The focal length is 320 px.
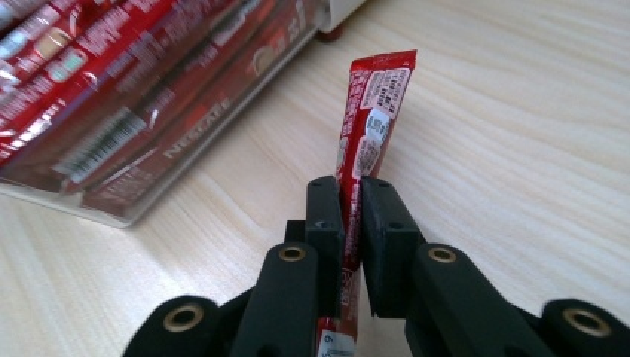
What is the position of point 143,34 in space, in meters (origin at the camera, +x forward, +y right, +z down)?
(0.111, -0.059, -0.050)

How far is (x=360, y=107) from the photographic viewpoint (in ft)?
0.340

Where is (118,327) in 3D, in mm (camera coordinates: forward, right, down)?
(133, -82, 62)

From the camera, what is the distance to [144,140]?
133 mm

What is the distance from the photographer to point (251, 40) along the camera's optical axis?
14.4cm

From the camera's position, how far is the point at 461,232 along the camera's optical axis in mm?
133

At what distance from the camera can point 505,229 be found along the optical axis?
0.131 m

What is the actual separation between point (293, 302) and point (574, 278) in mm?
121

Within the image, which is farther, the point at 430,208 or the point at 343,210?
the point at 430,208

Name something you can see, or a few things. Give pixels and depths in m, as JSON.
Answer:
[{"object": "slim red foil stick sachet", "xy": [369, 118], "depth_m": 0.097}]

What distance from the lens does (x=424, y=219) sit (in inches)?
5.43

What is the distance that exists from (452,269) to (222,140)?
13.9cm

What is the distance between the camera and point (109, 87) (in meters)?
0.111

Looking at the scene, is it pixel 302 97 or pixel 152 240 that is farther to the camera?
pixel 302 97

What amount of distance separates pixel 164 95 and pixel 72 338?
0.354 ft

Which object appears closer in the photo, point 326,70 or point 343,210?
point 343,210

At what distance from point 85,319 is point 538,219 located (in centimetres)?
19.5

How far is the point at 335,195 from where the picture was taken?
0.091 meters
